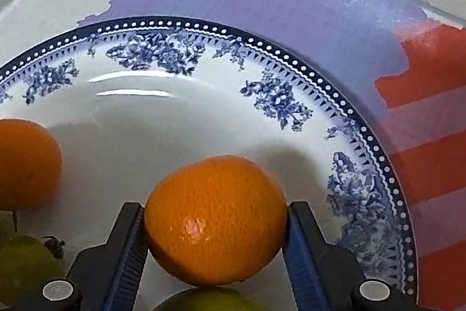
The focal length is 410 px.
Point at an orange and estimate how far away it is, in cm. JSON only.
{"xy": [214, 222], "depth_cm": 9.9}
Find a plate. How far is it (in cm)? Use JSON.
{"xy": [136, 99], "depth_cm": 17.3}
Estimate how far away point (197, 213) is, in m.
0.101
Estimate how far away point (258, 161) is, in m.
0.150
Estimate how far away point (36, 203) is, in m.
0.145
